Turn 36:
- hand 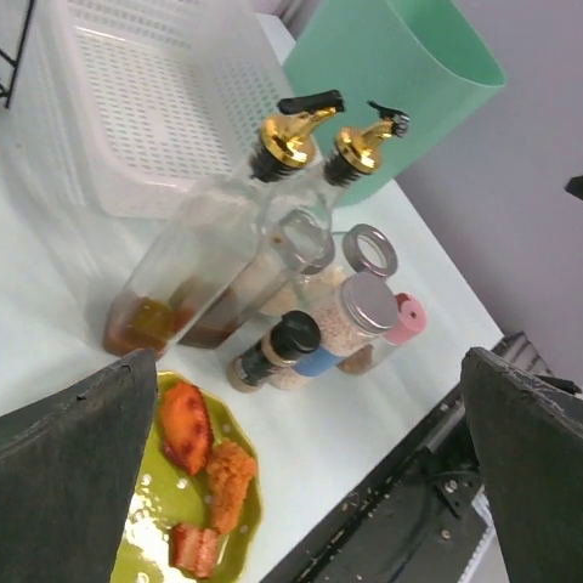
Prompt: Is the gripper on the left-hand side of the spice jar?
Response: yes

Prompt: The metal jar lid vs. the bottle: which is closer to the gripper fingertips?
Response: the bottle

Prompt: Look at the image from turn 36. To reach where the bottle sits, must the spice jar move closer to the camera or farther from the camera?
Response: closer

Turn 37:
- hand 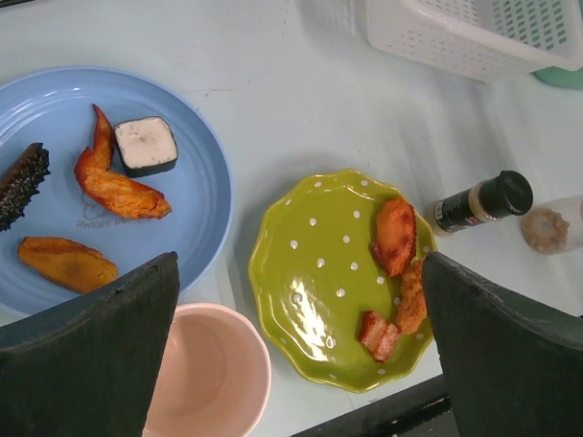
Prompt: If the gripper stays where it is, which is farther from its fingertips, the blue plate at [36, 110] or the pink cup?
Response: the blue plate

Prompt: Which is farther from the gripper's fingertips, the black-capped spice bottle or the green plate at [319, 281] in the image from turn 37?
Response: the black-capped spice bottle

